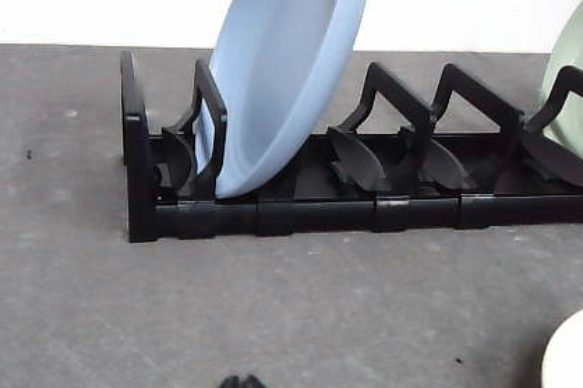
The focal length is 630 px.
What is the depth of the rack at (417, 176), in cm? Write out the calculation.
Real size ≈ 10.1 cm
Edges: (396, 78), (401, 229)
Apparent size = √((401 - 396)² + (229 - 78)²) = 151 px
Distance from the camera = focal length · real size / apparent size = 630 · 10.1 / 151 = 42.1 cm
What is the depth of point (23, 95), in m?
0.541
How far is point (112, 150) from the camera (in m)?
0.471
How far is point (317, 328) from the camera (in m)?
0.322
